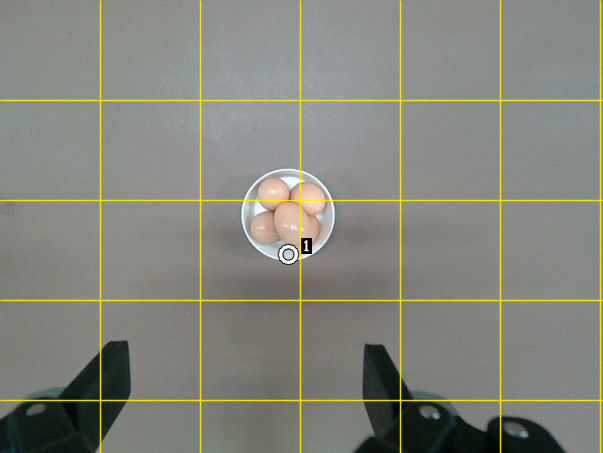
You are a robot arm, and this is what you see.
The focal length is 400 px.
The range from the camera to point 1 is 53 centimetres.
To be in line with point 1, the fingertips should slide 3 centimetres right.
